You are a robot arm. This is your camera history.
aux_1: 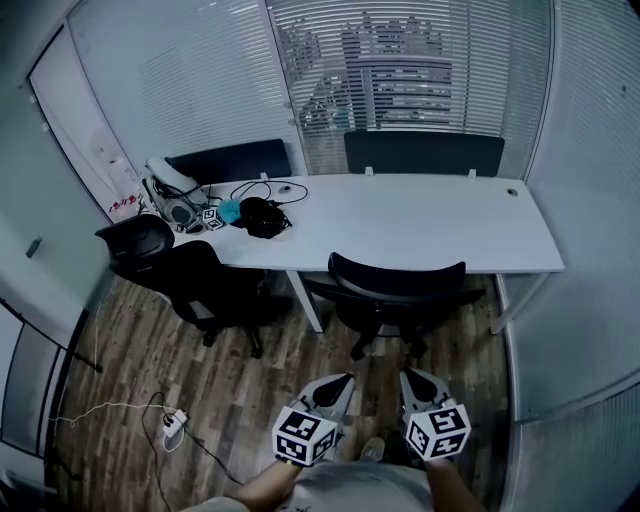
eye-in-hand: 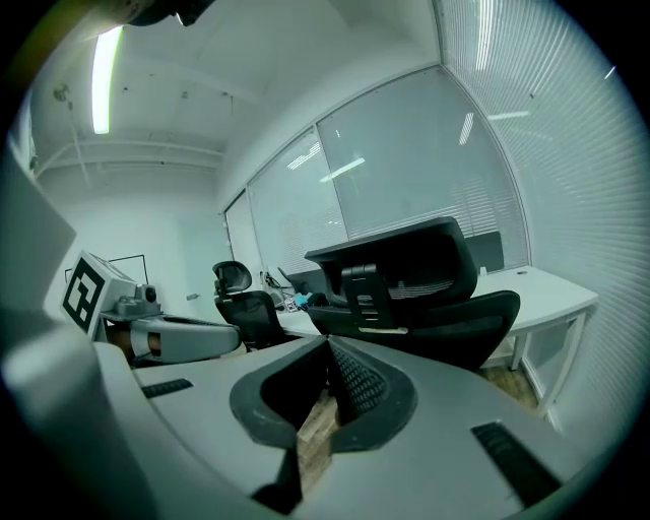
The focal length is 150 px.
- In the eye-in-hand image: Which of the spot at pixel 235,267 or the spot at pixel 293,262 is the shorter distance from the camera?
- The spot at pixel 235,267 and the spot at pixel 293,262 differ in depth, and the closer of them is the spot at pixel 235,267.
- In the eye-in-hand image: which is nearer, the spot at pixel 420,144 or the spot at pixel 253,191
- In the depth comparison of the spot at pixel 420,144 and the spot at pixel 253,191, the closer one is the spot at pixel 420,144.
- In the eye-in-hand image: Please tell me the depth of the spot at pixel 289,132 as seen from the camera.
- The estimated depth of the spot at pixel 289,132 from the camera is 4.6 feet.
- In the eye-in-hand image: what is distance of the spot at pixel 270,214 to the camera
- Measured from the camera, the spot at pixel 270,214 is 5.6 feet away.
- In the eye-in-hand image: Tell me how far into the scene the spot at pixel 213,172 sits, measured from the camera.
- Seen from the camera, the spot at pixel 213,172 lies at a depth of 8.2 feet.
